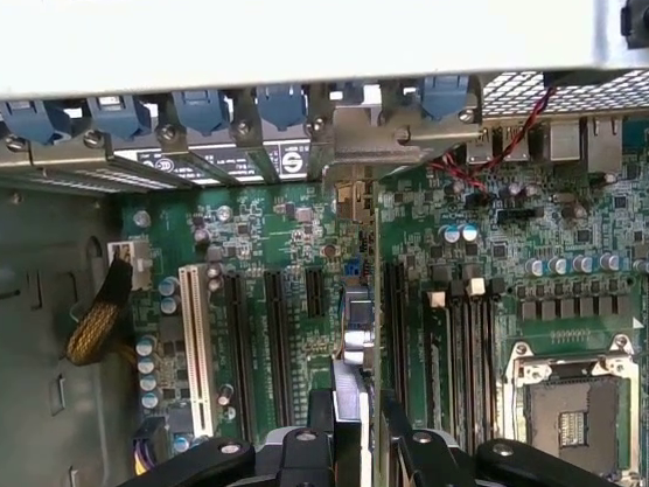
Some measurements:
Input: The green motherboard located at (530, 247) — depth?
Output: 24.2 centimetres.
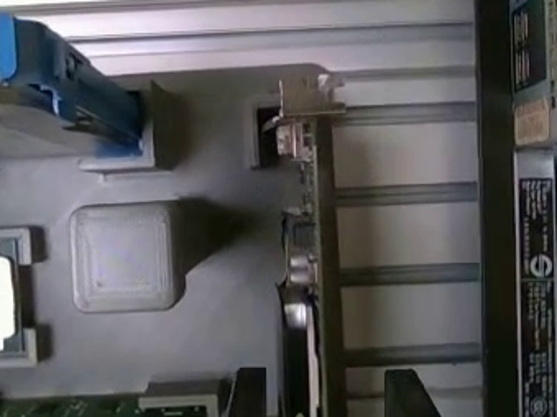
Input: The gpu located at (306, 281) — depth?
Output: 24.1 centimetres.
